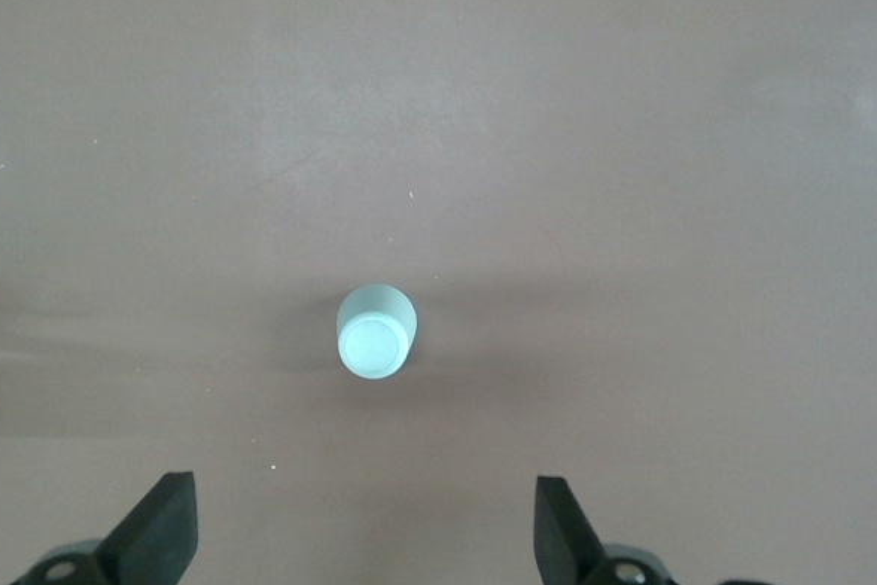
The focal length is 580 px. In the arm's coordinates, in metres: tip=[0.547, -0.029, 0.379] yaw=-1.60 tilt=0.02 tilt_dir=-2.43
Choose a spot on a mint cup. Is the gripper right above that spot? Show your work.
Mint cup: pixel (372, 332)
Where the gripper would land: (389, 299)
Offset right in the picture ≈ -0.013 m
Offset up in the picture ≈ -0.019 m
Picture right, in the arm's axes = (cos(yaw), sin(yaw)) = (cos(-1.60), sin(-1.60)) = (-0.029, -1.000)
Picture up, in the arm's axes = (-sin(yaw), cos(yaw)) = (1.000, -0.029)
Move = offset right × picture right + offset up × picture up = -0.013 × (-0.029, -1.000) + (-0.019) × (1.000, -0.029) = (-0.019, 0.014) m
Target = tip + move = (0.547, -0.029) + (-0.019, 0.014) = (0.528, -0.015) m
Length of the move = √((-0.019)² + 0.014²) = 0.024 m
Lined up (within 0.02 m)? 0.024 ≥ 0.02, so no
